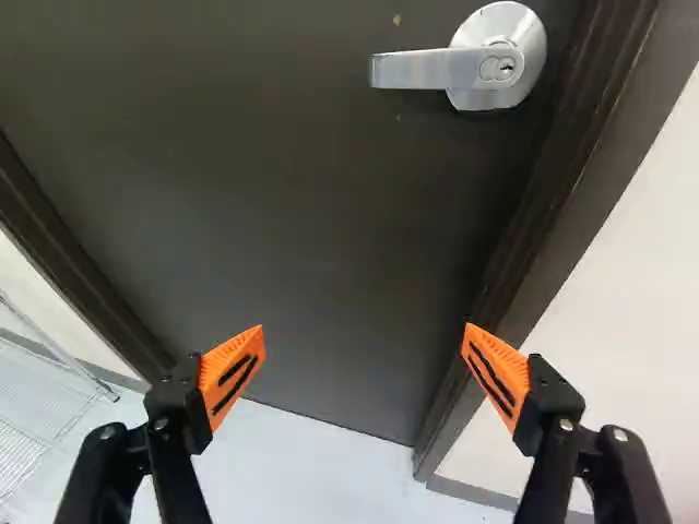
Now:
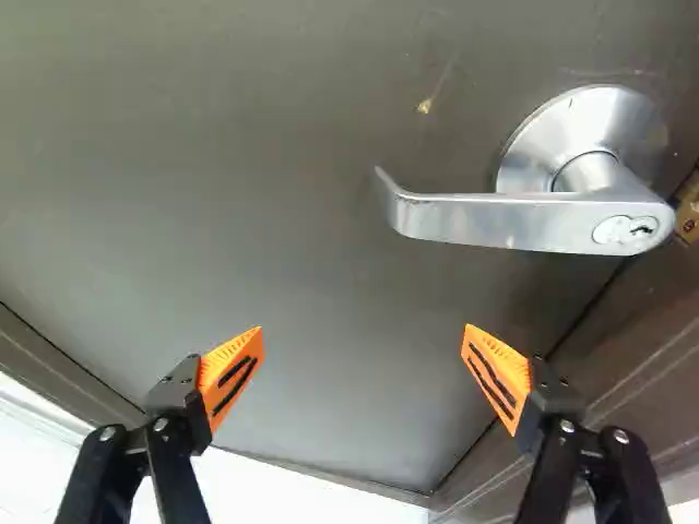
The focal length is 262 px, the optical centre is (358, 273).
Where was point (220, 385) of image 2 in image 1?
on the gripper
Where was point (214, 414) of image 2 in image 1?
on the gripper
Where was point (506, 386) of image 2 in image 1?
on the gripper
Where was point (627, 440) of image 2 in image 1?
on the gripper
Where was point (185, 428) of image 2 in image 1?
on the gripper
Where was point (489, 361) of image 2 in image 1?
on the gripper
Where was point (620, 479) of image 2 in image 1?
on the gripper
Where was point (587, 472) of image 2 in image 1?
on the gripper
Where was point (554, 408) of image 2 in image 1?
on the gripper
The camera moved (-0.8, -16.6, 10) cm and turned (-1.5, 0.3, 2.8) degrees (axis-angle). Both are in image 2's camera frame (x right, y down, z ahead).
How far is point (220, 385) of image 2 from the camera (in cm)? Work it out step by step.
Match in image 1: it moves with the camera, so can't triangulate
Estimated depth: about 13.3 cm
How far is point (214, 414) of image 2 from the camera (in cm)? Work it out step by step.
Match in image 1: it moves with the camera, so can't triangulate
Estimated depth: about 12.9 cm
